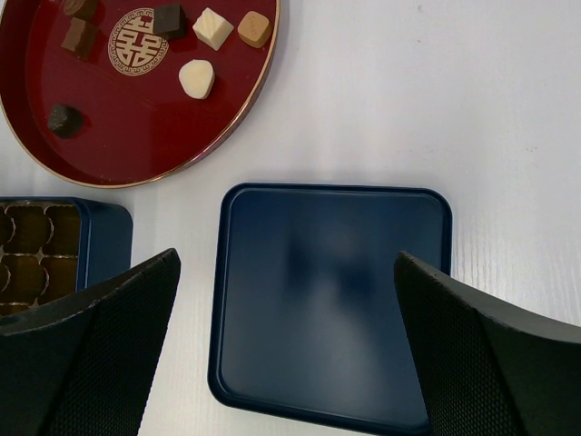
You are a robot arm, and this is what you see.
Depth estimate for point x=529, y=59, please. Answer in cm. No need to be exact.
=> 27 cm
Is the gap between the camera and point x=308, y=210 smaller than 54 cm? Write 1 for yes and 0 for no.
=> 1
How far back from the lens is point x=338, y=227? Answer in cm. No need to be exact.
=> 29 cm
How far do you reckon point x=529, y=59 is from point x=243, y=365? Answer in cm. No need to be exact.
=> 33 cm
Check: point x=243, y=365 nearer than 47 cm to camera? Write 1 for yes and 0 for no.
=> 1
